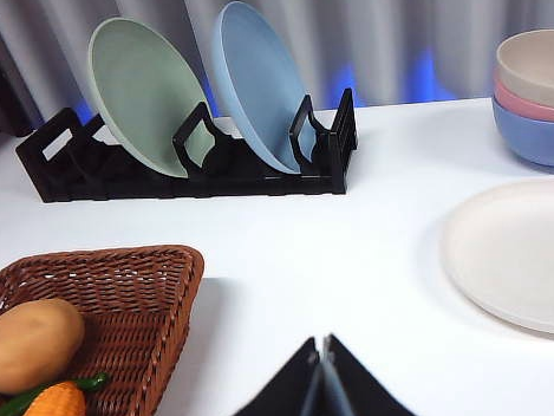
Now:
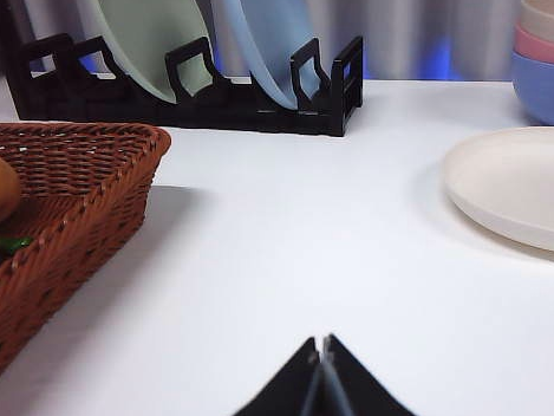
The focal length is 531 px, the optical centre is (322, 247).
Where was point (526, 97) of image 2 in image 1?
[509, 140]
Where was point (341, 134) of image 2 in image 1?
[343, 191]
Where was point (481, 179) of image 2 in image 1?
[475, 243]
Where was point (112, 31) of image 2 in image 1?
[123, 130]
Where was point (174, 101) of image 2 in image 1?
[185, 175]
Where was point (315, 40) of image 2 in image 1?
[307, 97]
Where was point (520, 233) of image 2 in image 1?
[513, 318]
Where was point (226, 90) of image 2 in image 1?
[229, 148]
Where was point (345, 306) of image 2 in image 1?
hidden
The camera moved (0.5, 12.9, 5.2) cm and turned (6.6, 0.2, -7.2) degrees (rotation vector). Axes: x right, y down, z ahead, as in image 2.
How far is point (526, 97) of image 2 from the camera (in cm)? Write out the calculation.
Same point in image 1: (509, 140)
Lens distortion: small
Without the rotation = (509, 140) rotated by (-6.6, -0.2, 7.2) degrees = (512, 226)
Parallax in y = 226 - 97 = 129 px
Pixels from centre = 226 - 247 = -21 px
Depth = (focal length * move down - pixels from centre * move ahead) / parallax = (531 * 12.9 - (-21) * 5.2) / 129 = (6849.9 - (-109.2)) / 129 = 6959.1 / 129 = 53.9 cm
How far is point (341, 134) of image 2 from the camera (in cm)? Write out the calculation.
Same point in image 1: (343, 191)
Lens distortion: small
Without the rotation = (343, 191) rotated by (-6.6, -0.2, 7.2) degrees = (344, 255)
Parallax in y = 255 - 134 = 121 px
Pixels from centre = 255 - 247 = 8 px
Depth = (focal length * move down - pixels from centre * move ahead) / parallax = (531 * 12.9 - 8 * 5.2) / 121 = (6849.9 - 41.6) / 121 = 6808.3 / 121 = 56.3 cm
